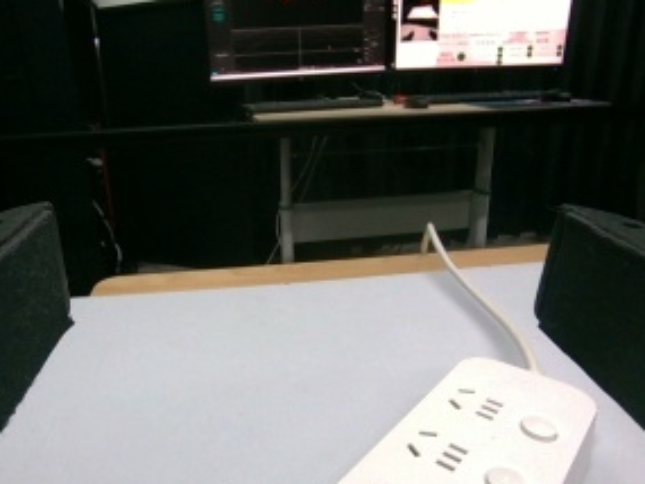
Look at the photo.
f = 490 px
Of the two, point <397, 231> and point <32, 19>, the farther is point <397, 231>.
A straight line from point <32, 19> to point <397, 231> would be 5 ft long.
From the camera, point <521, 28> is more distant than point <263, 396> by 5 ft.
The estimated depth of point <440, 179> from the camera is 8 ft.
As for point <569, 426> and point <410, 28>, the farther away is point <410, 28>.
